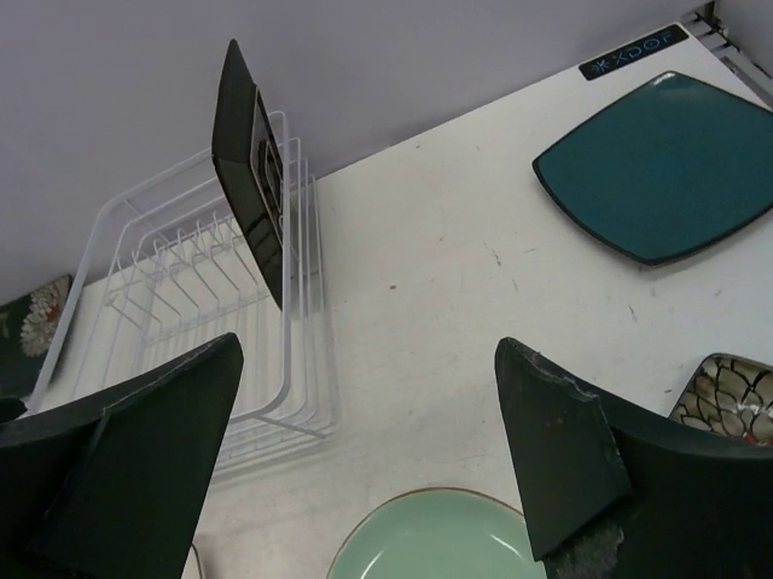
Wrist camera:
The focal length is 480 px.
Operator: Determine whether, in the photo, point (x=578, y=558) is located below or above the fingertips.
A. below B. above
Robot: A.
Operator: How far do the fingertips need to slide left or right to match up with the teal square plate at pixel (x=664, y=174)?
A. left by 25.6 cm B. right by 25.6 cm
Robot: B.
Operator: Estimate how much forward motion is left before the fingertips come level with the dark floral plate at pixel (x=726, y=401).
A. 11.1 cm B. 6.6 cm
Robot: B.
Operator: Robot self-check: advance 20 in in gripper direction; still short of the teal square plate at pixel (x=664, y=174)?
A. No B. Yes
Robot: A.
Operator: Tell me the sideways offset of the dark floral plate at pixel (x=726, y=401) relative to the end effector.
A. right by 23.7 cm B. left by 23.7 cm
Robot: A.
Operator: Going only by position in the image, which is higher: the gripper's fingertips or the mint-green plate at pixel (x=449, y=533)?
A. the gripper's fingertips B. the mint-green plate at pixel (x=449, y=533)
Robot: A.
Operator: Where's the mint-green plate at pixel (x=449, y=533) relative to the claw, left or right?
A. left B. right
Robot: B.
